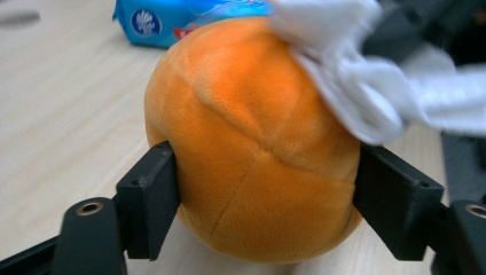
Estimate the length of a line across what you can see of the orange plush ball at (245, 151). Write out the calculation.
Actual span: about 5.4 cm
Edges: (181, 199), (320, 97)
Apparent span = sqrt((320 - 181)^2 + (199 - 97)^2) = 172 px
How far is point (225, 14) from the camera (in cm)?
25.1
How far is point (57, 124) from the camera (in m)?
0.209
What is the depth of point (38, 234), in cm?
14.9
